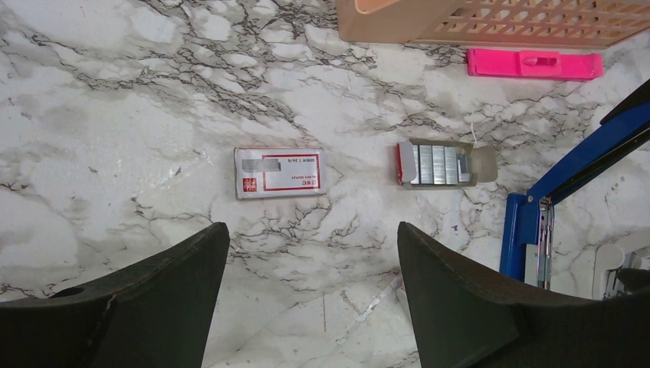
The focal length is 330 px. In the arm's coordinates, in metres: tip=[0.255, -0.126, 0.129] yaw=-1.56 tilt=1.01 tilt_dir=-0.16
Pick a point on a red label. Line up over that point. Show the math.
Red label: pixel (249, 180)
Where the gripper would land: (278, 228)
Gap right in the picture ≈ -0.024 m
Gap up in the picture ≈ 0.034 m
Picture right, in the arm's axes = (cos(yaw), sin(yaw)) = (cos(-1.56), sin(-1.56)) = (0.011, -1.000)
Picture up, in the arm's axes = (-sin(yaw), cos(yaw)) = (1.000, 0.011)
Move = gap right * picture right + gap up * picture up = -0.024 * (0.011, -1.000) + 0.034 * (1.000, 0.011) = (0.034, 0.024) m
Target = tip + move = (0.255, -0.126) + (0.034, 0.024) = (0.289, -0.102) m
Length of the move = sqrt(0.034^2 + 0.024^2) = 0.042 m
Lined up before moving (within 0.02 m)? 0.042 >= 0.02, so no
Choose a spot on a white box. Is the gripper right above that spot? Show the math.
White box: pixel (276, 172)
Where the gripper would land: (278, 228)
Gap right in the picture ≈ -0.005 m
Gap up in the picture ≈ 0.041 m
Picture right, in the arm's axes = (cos(yaw), sin(yaw)) = (cos(-1.56), sin(-1.56)) = (0.011, -1.000)
Picture up, in the arm's axes = (-sin(yaw), cos(yaw)) = (1.000, 0.011)
Move = gap right * picture right + gap up * picture up = -0.005 * (0.011, -1.000) + 0.041 * (1.000, 0.011) = (0.041, 0.005) m
Target = tip + move = (0.255, -0.126) + (0.041, 0.005) = (0.296, -0.121) m
Length of the move = sqrt(0.041^2 + 0.005^2) = 0.041 m
Lined up (within 0.02 m)? 0.041 >= 0.02, so no
